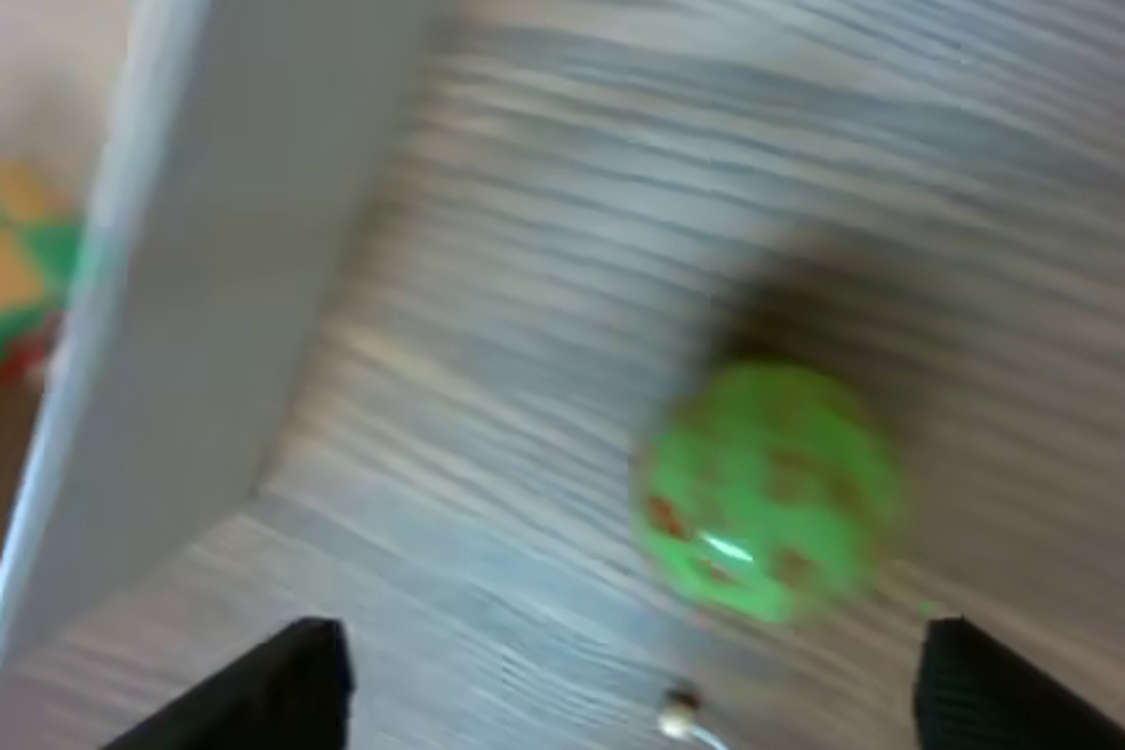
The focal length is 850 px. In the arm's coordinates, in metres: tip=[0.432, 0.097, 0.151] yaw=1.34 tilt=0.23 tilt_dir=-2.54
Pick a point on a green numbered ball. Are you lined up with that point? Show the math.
Green numbered ball: at (774, 496)
Spot straight below the gripper: (706, 376)
Gap right in the picture: about 0.017 m
Gap up in the picture: about -0.020 m
Picture right, in the arm's axes = (cos(yaw), sin(yaw)) = (cos(1.34), sin(1.34)) = (0.229, 0.973)
Picture up, in the arm's axes = (-sin(yaw), cos(yaw)) = (-0.973, 0.229)
Move = gap right * picture right + gap up * picture up = 0.017 * (0.229, 0.973) + (-0.020) * (-0.973, 0.229) = (0.023, 0.012) m
New position = tip + move = (0.432, 0.097) + (0.023, 0.012) = (0.455, 0.109) m
Length of the move = sqrt(0.023^2 + 0.012^2) = 0.026 m
Lined up (within 0.02 m)? 0.026 >= 0.02, so no
